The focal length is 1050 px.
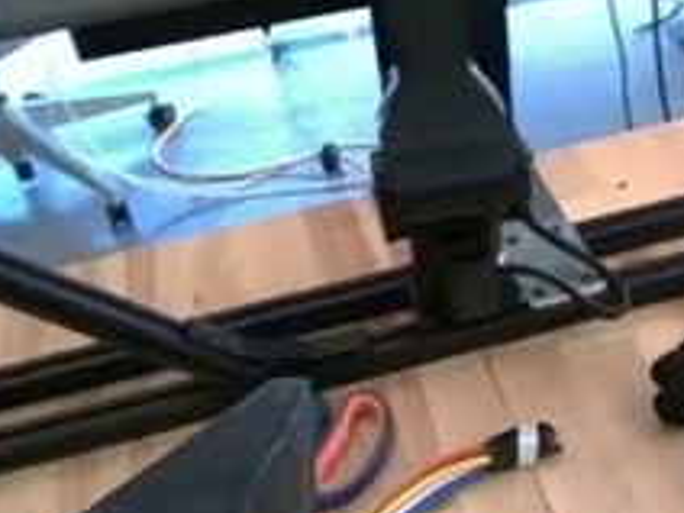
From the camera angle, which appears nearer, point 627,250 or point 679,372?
point 679,372

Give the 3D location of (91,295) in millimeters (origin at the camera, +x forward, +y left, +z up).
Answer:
(576, 134, -21)

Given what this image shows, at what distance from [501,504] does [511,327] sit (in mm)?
126

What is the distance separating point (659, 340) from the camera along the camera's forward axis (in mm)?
612

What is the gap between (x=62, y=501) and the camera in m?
0.600

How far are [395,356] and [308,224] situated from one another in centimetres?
17.2

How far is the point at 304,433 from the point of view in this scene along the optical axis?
97mm

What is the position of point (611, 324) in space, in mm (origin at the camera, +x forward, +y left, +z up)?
(632, -167, -42)

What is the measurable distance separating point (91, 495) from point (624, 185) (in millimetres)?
414

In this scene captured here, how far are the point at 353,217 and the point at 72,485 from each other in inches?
10.85

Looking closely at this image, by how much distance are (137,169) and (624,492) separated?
1903mm

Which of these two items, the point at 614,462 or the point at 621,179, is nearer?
the point at 614,462

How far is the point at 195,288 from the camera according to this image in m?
0.733

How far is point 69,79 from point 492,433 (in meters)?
2.175

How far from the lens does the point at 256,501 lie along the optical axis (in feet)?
0.266

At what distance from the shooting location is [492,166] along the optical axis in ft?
1.768

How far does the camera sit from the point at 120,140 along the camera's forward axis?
2.430m

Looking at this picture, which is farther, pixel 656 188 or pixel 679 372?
pixel 656 188

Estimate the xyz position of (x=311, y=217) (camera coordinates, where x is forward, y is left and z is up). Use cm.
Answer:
(77.7, 2.1, 2.9)

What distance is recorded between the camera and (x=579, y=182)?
2.465ft

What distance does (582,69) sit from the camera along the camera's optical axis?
227.3 cm
